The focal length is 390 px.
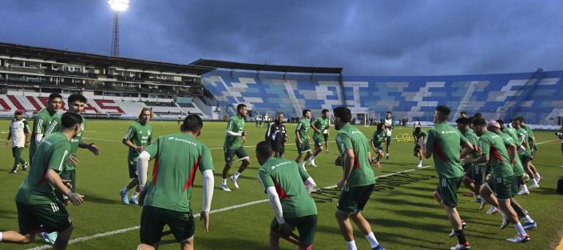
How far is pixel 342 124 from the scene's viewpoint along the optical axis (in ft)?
19.1

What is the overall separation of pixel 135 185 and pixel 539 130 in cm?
7231

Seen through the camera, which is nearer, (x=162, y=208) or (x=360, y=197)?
(x=162, y=208)

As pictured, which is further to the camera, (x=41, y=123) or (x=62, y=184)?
(x=41, y=123)

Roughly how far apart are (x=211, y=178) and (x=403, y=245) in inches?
152

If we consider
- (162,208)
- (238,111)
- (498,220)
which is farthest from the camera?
(238,111)

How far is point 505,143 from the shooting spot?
8.08 m

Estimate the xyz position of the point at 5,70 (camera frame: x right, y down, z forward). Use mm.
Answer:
(-52097, -10247, 69470)

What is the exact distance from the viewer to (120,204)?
8523 mm

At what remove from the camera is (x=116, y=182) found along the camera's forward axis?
11.2 meters

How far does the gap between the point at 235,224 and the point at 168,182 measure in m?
3.52

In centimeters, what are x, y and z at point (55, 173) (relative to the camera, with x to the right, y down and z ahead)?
(-255, 55, 419)

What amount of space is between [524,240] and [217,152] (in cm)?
1565

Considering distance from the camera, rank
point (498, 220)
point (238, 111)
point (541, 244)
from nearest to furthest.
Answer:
point (541, 244) → point (498, 220) → point (238, 111)

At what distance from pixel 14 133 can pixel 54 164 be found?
1080cm

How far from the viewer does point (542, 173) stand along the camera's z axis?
51.7 ft

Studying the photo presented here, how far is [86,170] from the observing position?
13.3 metres

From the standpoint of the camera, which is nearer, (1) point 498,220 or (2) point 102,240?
(2) point 102,240

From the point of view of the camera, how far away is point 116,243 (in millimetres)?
5932

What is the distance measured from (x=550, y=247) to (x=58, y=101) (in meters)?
9.13

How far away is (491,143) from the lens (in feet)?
24.6

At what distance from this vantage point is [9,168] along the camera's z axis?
43.4 ft

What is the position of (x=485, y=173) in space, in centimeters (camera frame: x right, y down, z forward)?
(465, 111, 917)
